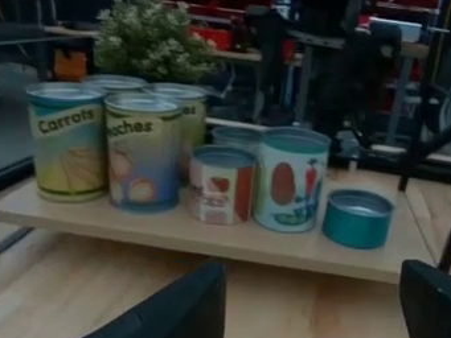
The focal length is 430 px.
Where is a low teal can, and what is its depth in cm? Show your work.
Position in the image: (359, 218)
Edges: (325, 212), (389, 225)
Size in pixels = √((389 - 325)² + (225 - 212)²) = 65 px
True size ≈ 5.8 cm
Depth = focal length · true size / size in pixels = 430 · 5.8 / 65 = 38.4 cm
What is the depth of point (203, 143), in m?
0.468
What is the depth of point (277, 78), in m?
0.489
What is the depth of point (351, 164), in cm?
72.5
